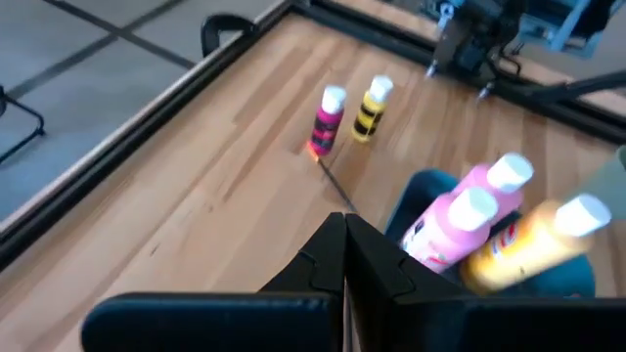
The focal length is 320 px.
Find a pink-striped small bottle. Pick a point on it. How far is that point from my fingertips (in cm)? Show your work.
Where the fingertips would meet: at (344, 233), depth ~ 11.0 cm
Pink-striped small bottle: at (328, 121), depth ~ 40.1 cm
Forward = object depth - fingertip depth = 40.1 - 11.0 = 29.1 cm
Right of the fingertips ~ 0.7 cm
Down from the fingertips ~ -9.1 cm
Straight-line distance = sqrt(forward**2 + right**2 + down**2) = sqrt(29.1**2 + 0.7**2 + (-9.1)**2) = 30.5 cm
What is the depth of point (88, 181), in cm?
35.8
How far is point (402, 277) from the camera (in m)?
0.064
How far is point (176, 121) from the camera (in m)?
0.444
